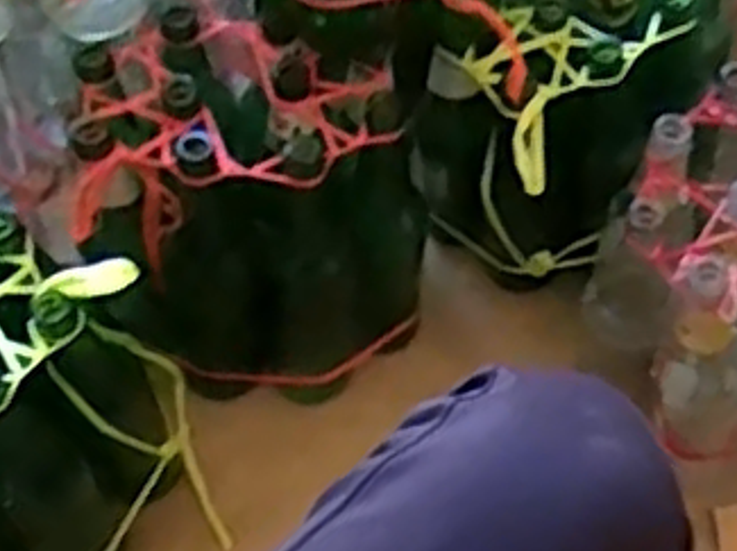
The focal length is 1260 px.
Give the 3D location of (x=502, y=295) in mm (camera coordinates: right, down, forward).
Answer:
(111, 17, 1044)

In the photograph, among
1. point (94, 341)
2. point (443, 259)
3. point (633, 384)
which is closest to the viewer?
point (94, 341)

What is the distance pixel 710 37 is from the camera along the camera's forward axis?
3.202 ft

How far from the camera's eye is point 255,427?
1.004 m

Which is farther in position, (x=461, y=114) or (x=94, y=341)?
(x=461, y=114)

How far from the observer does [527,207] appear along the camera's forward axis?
3.175 ft

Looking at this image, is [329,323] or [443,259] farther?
[443,259]

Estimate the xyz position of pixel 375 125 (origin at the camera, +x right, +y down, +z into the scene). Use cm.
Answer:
(0.5, -9.9, 85.5)

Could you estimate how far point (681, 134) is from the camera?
2.742 ft

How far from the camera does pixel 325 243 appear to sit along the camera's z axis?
894 mm

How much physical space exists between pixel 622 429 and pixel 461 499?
0.225 ft

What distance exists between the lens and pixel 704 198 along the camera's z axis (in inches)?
32.73

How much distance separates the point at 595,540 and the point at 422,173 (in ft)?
2.093

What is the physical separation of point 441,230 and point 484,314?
102 mm

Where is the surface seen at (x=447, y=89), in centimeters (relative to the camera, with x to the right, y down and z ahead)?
(5.8, -13.3, 92.3)

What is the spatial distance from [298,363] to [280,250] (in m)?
0.120

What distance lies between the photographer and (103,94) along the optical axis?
2.845ft

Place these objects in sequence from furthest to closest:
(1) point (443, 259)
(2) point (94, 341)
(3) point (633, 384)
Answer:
(1) point (443, 259)
(3) point (633, 384)
(2) point (94, 341)

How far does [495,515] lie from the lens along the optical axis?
399 mm

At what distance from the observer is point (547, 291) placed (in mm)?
1046

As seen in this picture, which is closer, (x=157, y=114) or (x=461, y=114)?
(x=157, y=114)

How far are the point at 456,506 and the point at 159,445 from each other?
1.641 feet

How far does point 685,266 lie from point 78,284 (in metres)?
0.371
